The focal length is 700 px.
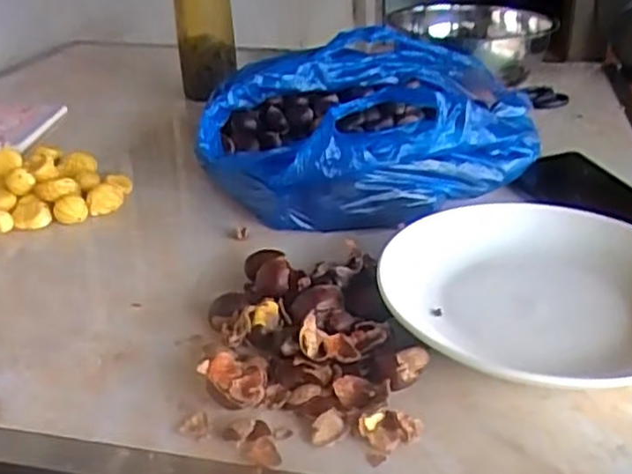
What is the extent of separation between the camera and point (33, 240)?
0.561m

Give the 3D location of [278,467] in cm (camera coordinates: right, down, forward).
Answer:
(-1.8, 11.0, 33.5)

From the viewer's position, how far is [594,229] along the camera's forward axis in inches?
19.33

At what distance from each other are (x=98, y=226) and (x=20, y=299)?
0.119m

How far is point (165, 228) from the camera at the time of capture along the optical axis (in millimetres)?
572

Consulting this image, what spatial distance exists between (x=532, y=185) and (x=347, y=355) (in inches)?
13.88

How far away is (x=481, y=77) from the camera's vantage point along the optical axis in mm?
779

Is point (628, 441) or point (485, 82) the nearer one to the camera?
point (628, 441)

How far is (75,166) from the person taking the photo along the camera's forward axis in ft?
2.122

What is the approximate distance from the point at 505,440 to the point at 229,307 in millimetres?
183

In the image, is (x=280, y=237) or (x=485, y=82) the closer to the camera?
(x=280, y=237)

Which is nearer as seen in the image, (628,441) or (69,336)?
(628,441)

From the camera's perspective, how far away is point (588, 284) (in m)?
0.452

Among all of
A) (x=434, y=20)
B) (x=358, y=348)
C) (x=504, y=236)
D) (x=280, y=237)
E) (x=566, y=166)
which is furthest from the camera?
(x=434, y=20)

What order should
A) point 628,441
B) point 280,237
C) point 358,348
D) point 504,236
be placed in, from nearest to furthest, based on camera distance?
point 628,441 < point 358,348 < point 504,236 < point 280,237

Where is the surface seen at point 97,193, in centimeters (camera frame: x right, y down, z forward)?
(-18.0, -3.6, 58.5)

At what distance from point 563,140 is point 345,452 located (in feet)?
1.786

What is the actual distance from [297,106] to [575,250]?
337 millimetres

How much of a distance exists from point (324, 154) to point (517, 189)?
0.722 feet

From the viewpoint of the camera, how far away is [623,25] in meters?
1.108

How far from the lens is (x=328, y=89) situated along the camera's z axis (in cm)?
70.1

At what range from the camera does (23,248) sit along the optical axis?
1.784 feet

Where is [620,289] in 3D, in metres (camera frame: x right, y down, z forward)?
(0.194, 0.033, 0.435)
